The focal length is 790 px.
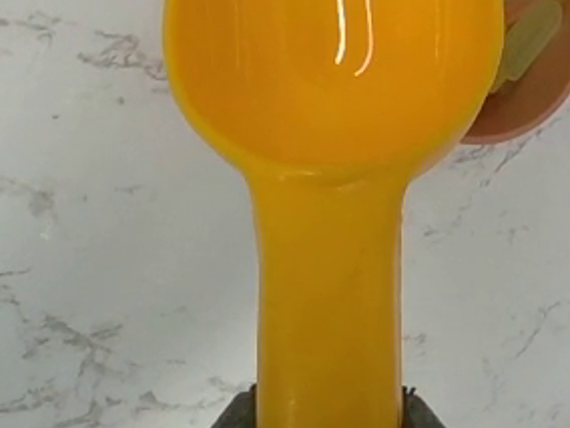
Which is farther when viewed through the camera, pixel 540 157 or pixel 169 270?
pixel 540 157

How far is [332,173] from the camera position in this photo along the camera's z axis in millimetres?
125

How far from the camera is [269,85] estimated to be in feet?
0.426

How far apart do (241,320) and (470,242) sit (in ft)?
0.304

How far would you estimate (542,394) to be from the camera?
31.8 cm

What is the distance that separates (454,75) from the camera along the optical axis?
12.9 centimetres

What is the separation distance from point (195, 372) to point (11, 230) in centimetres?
7.9

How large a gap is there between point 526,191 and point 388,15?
0.622 ft

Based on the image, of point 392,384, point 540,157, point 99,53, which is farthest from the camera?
point 540,157

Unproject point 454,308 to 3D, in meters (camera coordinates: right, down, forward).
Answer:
(0.066, 0.037, 0.302)

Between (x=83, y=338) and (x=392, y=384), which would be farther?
(x=83, y=338)

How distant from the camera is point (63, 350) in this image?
269 millimetres

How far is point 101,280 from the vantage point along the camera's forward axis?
0.882 feet

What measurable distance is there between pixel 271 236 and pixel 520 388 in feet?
0.738

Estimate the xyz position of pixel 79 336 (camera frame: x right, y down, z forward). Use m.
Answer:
(-0.070, 0.042, 0.270)

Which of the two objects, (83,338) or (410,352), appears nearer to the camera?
(83,338)

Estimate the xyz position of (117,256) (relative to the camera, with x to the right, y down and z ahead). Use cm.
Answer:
(-5.6, 1.5, 26.9)

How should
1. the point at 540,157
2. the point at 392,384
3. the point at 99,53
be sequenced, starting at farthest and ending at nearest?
the point at 540,157 > the point at 99,53 > the point at 392,384

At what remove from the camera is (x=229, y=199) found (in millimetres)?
275

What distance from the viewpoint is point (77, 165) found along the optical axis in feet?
0.858

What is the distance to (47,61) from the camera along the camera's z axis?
0.837ft

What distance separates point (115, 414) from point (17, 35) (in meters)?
0.129

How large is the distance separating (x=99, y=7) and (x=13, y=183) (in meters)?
0.062
